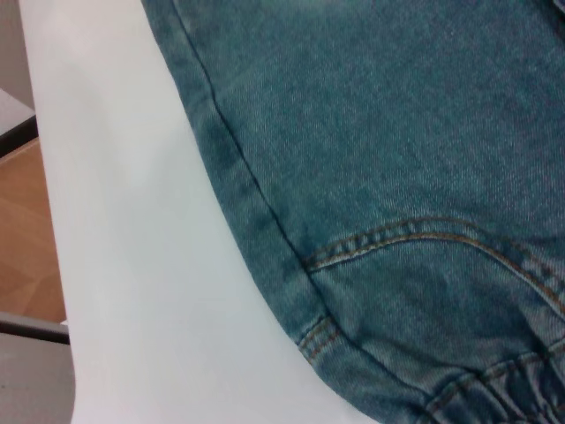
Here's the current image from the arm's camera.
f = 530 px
what depth is the point at x=231, y=208 at
Give it in centimeters. A rough figure will do. Answer in a sentence.

I'd estimate 27cm.

closer to camera: the point at x=538, y=121 or the point at x=240, y=149? Answer in a sentence.

That would be the point at x=538, y=121.

For the point at x=55, y=145 and the point at x=304, y=264, whose distance to the camera is larger? Answer in a sentence.

I think the point at x=55, y=145.

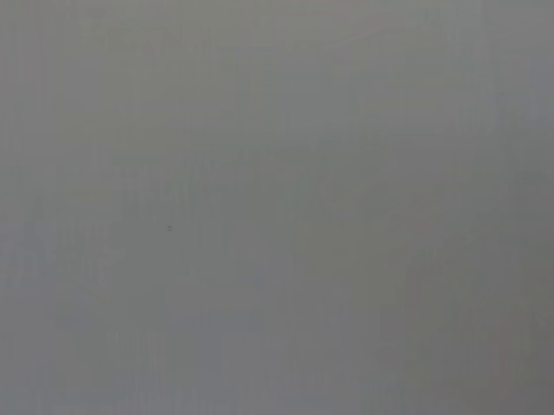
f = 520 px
what depth is the point at x=264, y=380 at
Give it in centimeters. A rough figure will do. Answer in a sentence.

I'd estimate 38cm.

closer to camera: the point at x=137, y=181 or the point at x=412, y=109? Answer in a sentence.

That would be the point at x=137, y=181.

For the point at x=349, y=35 and the point at x=125, y=364, whose distance to the camera is larger? Answer in a sentence.

I think the point at x=349, y=35.

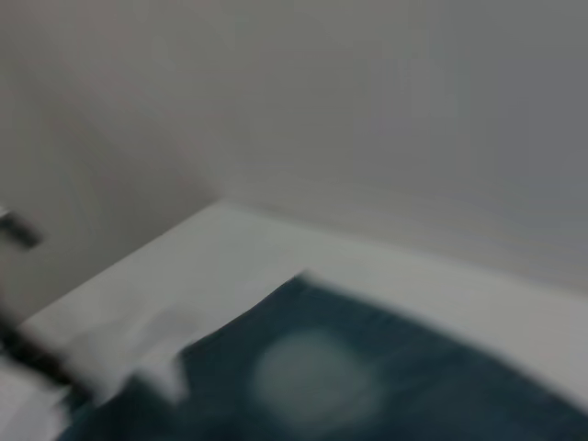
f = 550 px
what depth is the point at x=115, y=271 at
Give it in centimeters. A rough figure will do. Answer in a sentence.

I'd estimate 89cm.

closer to camera: the point at x=242, y=292 or the point at x=481, y=288? Answer in a sentence.

That would be the point at x=481, y=288.

For the point at x=300, y=300 and the point at x=244, y=236, whose distance to the camera is larger? Answer in a sentence.

I think the point at x=244, y=236.

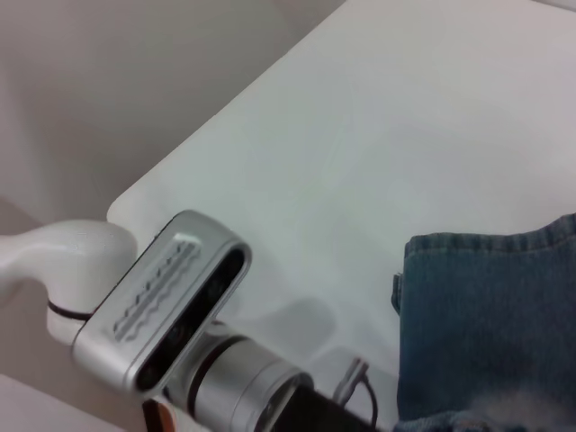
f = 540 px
what depth is the point at x=312, y=102 at
Give it in centimeters. A rough figure will do. Answer in a sentence.

I'd estimate 71cm.

closer to camera: the point at x=355, y=264 or the point at x=291, y=174? Answer in a sentence.

That would be the point at x=355, y=264.

